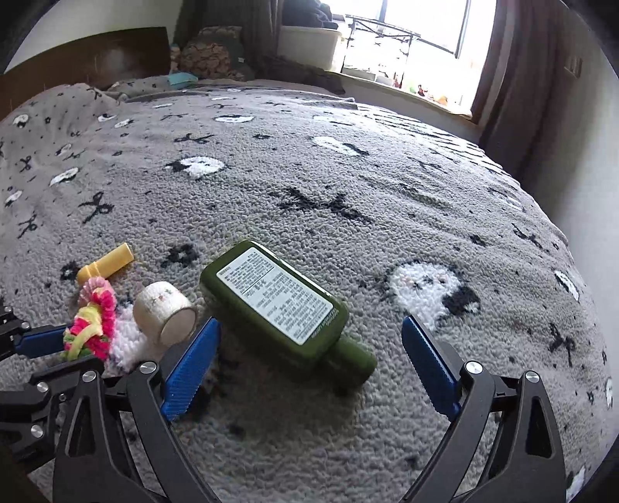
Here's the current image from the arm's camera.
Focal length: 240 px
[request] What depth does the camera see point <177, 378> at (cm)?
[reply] 6.7 centimeters
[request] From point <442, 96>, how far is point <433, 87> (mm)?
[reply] 121 millimeters
